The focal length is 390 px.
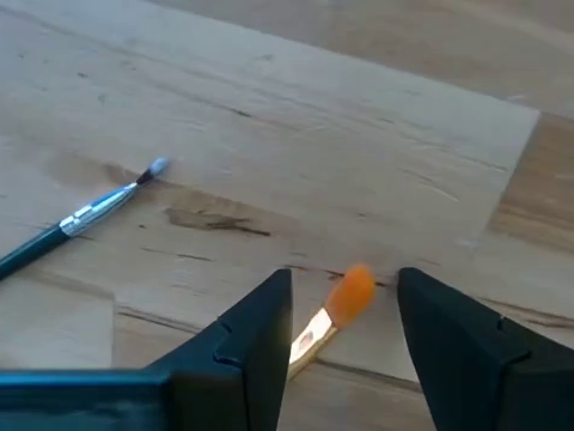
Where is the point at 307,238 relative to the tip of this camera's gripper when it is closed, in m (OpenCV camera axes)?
(-0.013, -0.012, 0.001)

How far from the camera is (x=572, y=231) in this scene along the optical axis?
0.092 meters

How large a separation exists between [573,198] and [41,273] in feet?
0.527

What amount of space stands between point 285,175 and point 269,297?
0.034 metres

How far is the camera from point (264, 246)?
0.113 metres

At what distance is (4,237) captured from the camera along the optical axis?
0.434ft

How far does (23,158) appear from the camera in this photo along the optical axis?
0.389 feet

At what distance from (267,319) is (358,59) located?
0.061 m

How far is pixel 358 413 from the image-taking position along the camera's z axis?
130 millimetres

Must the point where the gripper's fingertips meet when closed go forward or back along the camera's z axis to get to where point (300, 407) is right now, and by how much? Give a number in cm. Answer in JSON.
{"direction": "forward", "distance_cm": 2.7}

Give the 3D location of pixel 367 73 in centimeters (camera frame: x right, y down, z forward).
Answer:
(1.9, -3.3, 8.9)

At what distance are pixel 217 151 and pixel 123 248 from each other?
0.046 metres

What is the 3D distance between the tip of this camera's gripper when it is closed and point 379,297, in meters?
0.010

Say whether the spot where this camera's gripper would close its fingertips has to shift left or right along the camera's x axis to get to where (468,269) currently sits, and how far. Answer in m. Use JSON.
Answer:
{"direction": "right", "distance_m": 0.031}

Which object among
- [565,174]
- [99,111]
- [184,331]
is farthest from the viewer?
[184,331]

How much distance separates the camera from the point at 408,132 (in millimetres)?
92

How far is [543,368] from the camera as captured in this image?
53 millimetres

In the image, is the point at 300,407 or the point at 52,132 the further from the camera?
the point at 300,407

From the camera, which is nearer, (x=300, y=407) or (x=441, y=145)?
(x=441, y=145)

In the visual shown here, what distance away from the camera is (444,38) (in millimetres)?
82

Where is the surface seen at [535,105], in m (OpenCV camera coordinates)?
(0.056, -0.025, 0.083)

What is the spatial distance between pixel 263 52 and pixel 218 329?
0.063 metres

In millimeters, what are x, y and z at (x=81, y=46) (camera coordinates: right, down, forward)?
(-52, -43, 101)

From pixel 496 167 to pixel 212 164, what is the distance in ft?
0.239

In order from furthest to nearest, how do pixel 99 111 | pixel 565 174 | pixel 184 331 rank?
pixel 184 331
pixel 99 111
pixel 565 174

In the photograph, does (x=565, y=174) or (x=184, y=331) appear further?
(x=184, y=331)

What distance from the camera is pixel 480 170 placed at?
91 mm
